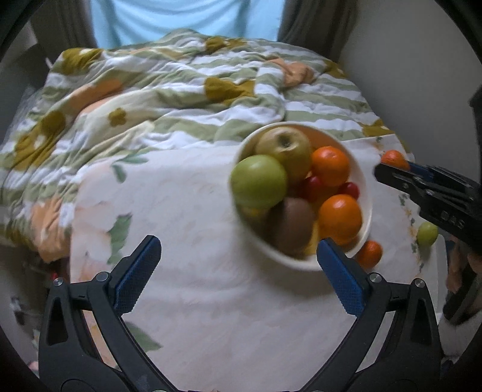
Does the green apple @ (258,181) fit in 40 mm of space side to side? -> No
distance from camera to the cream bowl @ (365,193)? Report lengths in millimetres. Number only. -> 222
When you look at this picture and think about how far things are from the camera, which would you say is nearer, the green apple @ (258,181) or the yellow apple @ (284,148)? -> green apple
